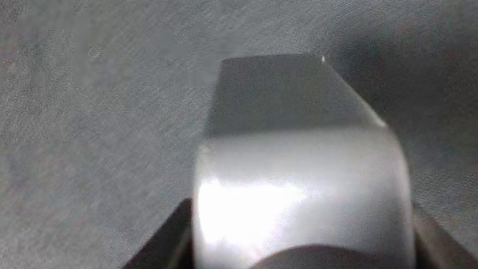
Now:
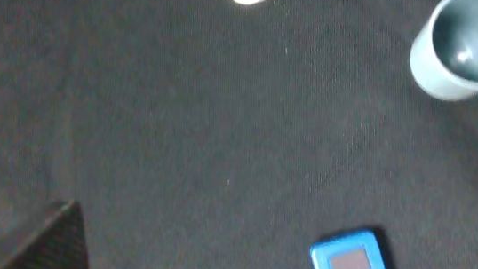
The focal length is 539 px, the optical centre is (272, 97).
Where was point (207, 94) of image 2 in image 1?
[319, 20]
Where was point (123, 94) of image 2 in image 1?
out of view
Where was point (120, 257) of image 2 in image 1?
[130, 205]
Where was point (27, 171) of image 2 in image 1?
[18, 44]
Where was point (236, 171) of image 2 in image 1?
hidden
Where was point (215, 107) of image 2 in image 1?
[324, 43]
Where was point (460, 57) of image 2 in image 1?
out of view
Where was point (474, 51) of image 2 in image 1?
out of view
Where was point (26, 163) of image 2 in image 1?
[17, 31]
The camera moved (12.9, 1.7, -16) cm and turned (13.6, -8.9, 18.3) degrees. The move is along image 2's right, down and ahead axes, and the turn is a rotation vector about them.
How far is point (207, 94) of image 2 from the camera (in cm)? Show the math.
Match in image 1: (319, 20)
Lens distortion: small
Corrected for the turn = (319, 20) rotated by (-13.6, 8.9, -18.3) degrees = (397, 122)
Parallax in x = 397 - 207 = 190 px
Pixels from centre = 397 - 272 = 125 px
Depth = (focal length * move right - pixels from centre * move ahead) / parallax = (539 * 12.9 - 125 * (-16)) / 190 = (6953.1 - (-2000)) / 190 = 8953.1 / 190 = 47.1 cm
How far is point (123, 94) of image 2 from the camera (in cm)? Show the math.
Match in image 1: out of view, so can't triangulate
Depth by eye ~ 47.7 cm
